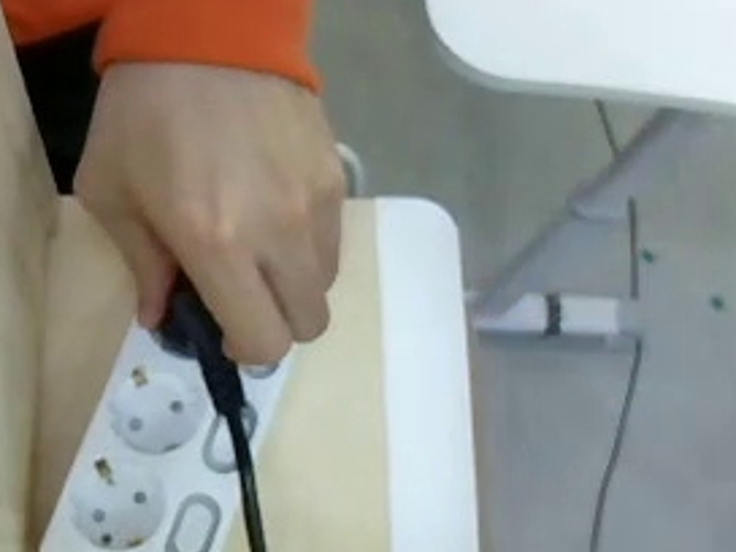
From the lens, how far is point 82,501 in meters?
0.375

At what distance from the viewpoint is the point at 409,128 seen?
1570mm

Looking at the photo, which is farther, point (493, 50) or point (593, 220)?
point (593, 220)

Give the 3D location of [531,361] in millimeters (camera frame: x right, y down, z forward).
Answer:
(252, 127, 1482)

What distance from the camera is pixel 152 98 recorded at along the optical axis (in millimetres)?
321

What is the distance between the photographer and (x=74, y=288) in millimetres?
436

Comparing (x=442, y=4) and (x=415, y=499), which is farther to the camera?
(x=442, y=4)

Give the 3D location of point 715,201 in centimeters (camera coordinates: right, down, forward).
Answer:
(60.5, -13.2, 163.0)

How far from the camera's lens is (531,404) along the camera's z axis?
4.787 ft

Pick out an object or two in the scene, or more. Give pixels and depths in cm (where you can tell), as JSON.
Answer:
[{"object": "black plug", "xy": [198, 339]}, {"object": "power strip", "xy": [125, 491], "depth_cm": 37.6}]

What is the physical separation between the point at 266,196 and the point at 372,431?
15.5 cm

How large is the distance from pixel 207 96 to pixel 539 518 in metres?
1.201

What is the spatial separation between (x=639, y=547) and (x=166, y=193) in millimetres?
1277

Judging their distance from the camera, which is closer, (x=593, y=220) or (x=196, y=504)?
(x=196, y=504)

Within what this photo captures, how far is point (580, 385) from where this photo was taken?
1.480 meters

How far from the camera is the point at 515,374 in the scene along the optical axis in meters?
1.469

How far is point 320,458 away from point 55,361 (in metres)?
0.128

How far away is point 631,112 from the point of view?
1.641 metres
